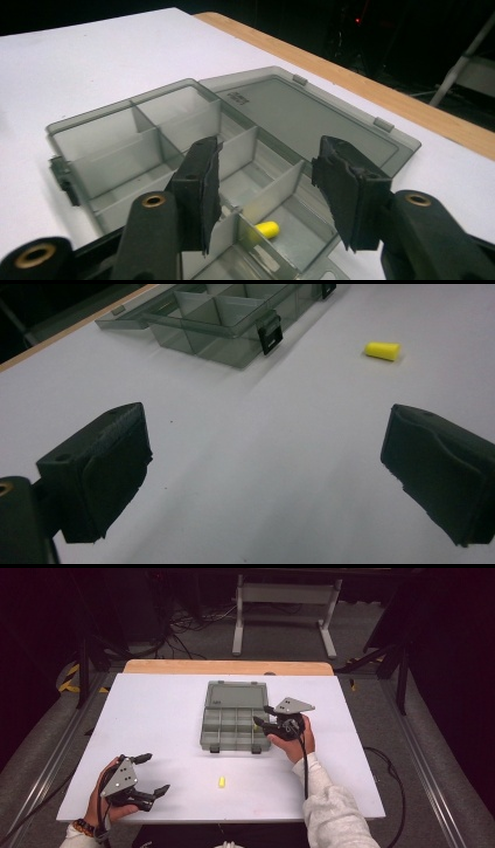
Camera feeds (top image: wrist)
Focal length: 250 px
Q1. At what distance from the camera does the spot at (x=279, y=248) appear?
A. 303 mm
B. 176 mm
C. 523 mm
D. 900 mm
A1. B.

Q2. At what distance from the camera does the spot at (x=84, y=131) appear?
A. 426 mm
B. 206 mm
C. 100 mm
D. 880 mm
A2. B.

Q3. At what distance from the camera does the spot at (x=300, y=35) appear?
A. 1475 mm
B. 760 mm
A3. A.

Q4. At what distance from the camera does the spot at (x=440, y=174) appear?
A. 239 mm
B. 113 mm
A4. A.

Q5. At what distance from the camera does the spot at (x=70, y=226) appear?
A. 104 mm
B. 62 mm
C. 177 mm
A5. C.

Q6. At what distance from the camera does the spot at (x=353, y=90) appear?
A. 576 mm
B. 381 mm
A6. B.

